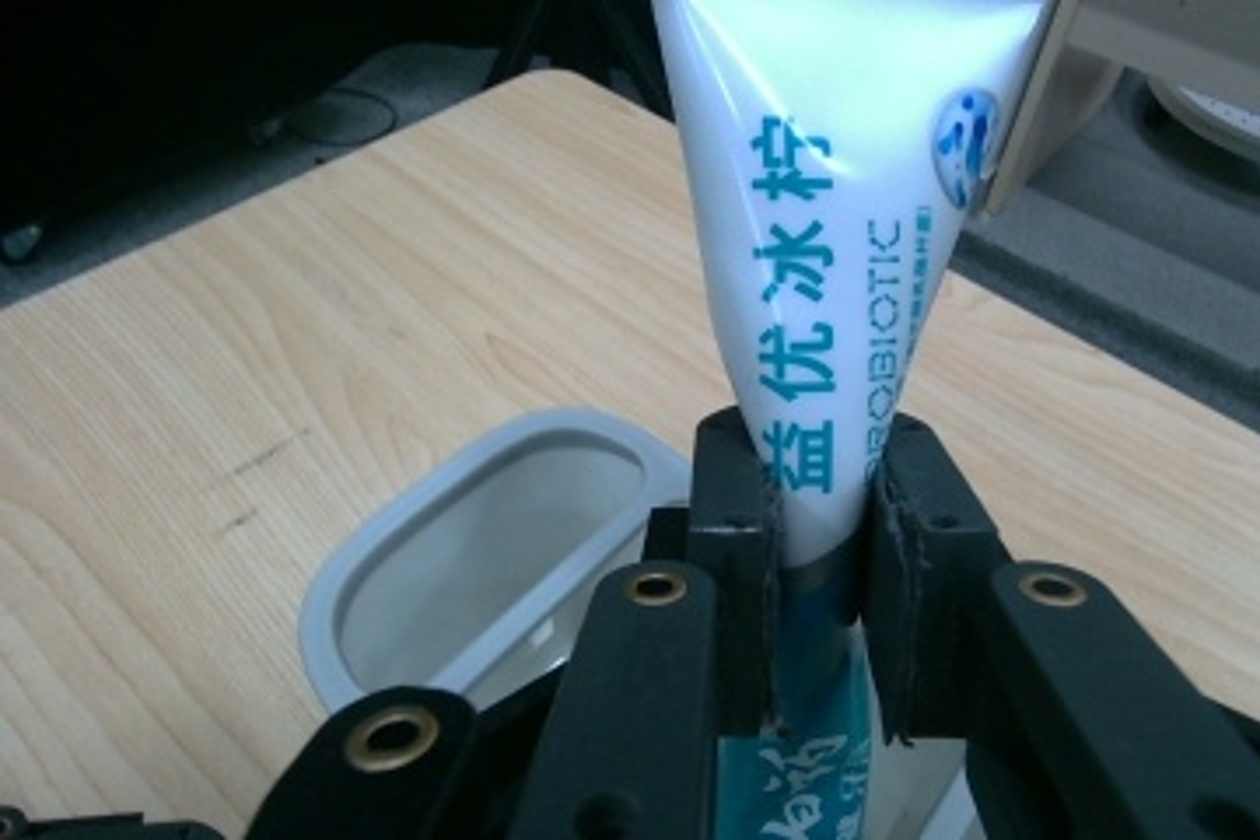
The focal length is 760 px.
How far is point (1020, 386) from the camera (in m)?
0.336
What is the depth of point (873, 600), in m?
0.090
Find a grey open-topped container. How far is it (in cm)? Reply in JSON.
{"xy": [474, 565], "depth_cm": 17.4}
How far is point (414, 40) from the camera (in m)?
1.426
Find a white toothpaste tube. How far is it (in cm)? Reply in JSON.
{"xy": [824, 211], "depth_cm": 7.7}
